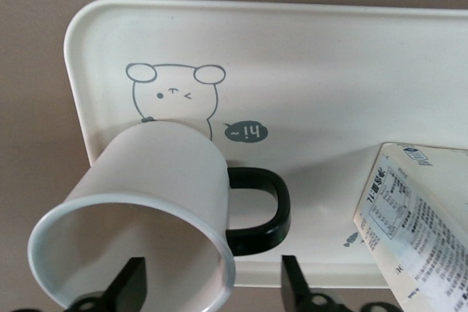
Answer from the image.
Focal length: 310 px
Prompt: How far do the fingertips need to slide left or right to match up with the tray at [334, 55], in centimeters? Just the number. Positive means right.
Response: 6.9

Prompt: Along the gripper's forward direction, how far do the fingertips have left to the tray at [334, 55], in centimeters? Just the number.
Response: 2.5

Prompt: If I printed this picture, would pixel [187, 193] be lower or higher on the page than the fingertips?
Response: higher

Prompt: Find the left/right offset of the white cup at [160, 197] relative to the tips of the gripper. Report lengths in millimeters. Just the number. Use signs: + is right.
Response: -20

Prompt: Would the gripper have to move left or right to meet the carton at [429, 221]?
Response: right

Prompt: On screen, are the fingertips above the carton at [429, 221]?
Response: no

